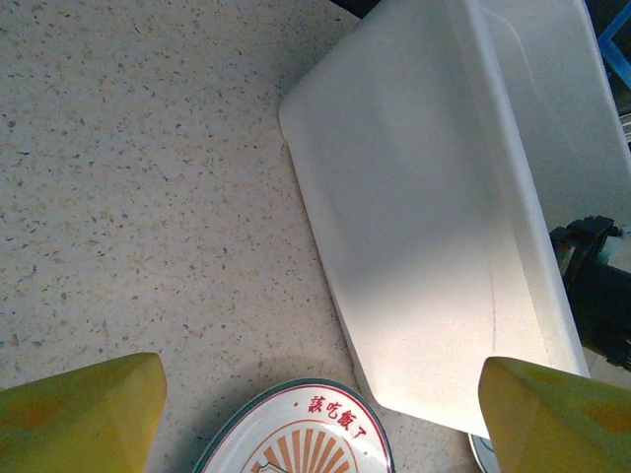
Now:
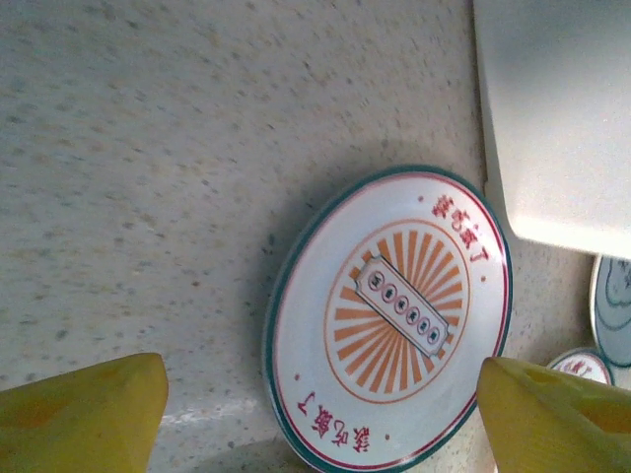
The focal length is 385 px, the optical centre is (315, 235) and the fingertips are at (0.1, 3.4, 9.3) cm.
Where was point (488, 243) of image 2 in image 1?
[363, 422]
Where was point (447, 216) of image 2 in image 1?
[322, 409]
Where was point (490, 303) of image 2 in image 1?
[376, 471]
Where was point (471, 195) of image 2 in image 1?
[340, 390]
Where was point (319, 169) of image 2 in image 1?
[205, 405]
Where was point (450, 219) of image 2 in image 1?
[325, 411]
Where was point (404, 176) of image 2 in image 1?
[279, 394]
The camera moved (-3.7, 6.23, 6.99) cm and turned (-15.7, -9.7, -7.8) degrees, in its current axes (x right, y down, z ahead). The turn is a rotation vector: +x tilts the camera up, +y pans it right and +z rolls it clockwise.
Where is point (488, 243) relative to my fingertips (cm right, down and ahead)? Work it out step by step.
Same point in image 1: (363, 422)
Lens distortion: small
With the camera's turn undone = (363, 422) rotated by (15.7, 9.7, 7.8) degrees = (406, 316)
Shift in x = 406 - 488 = -82 px
Pixels from centre = 406 - 315 = 91 px
Depth = (focal length × move right - pixels from centre × move ahead) / shift = (385 × (-3.7) - 91 × 6.99) / (-82) = (-1424.5 - 636.09) / (-82) = -2060.59 / (-82) = 25.1 cm
Right of the camera = (x - centre x) × depth / focal length = (488 - 315) × 25.1 / 385 = 11.3 cm
Down from the camera = (y - centre y) × depth / focal length = (243 - 235) × 25.1 / 385 = 0.5 cm
From the fingertips = (right, down, depth) - fingertips = (11.3, 0.5, 25.1) - (0.1, 3.4, 9.3) = (11.2, -2.9, 15.8) cm
Between the fingers? no
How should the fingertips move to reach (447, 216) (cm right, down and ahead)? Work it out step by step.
Same point in image 1: (322, 409)
Lens distortion: small
With the camera's turn undone = (322, 409) rotated by (15.7, 9.7, 7.8) degrees = (370, 298)
Shift in y = 298 - 216 = 82 px
Pixels from centre = 298 - 235 = 63 px
Depth = (focal length × move down - pixels from centre × move ahead) / shift = (385 × 6.23 - 63 × 6.99) / 82 = (2398.55 - 440.37) / 82 = 1958.18 / 82 = 23.9 cm
Right of the camera = (x - centre x) × depth / focal length = (447 - 315) × 23.9 / 385 = 8.2 cm
Down from the camera = (y - centre y) × depth / focal length = (216 - 235) × 23.9 / 385 = -1.2 cm
From the fingertips = (right, down, depth) - fingertips = (8.2, -1.2, 23.9) - (0.1, 3.4, 9.3) = (8.1, -4.6, 14.6) cm
Between the fingers? no
